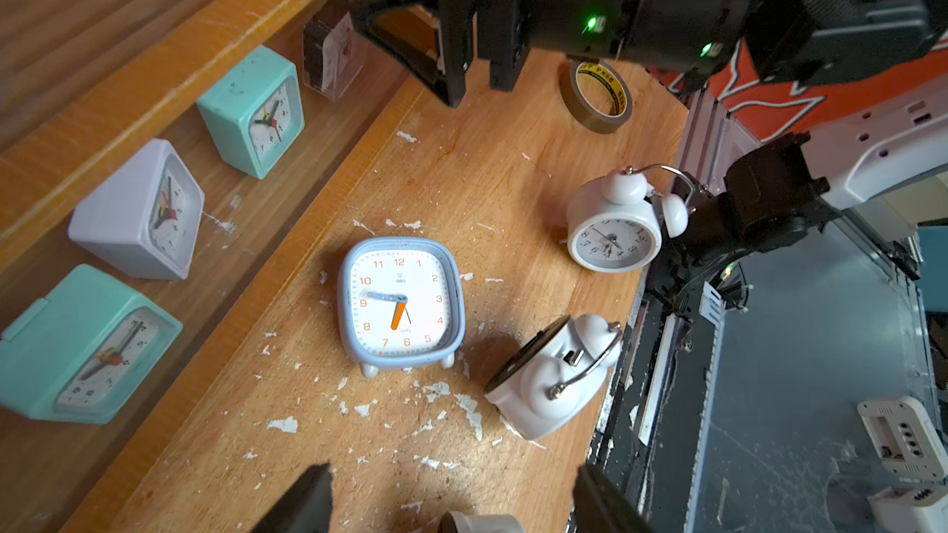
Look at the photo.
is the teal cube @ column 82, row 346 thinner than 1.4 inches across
nope
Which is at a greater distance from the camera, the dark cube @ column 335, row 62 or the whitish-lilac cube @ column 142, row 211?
the dark cube
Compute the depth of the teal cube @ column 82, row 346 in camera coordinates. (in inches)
around 6.3 inches
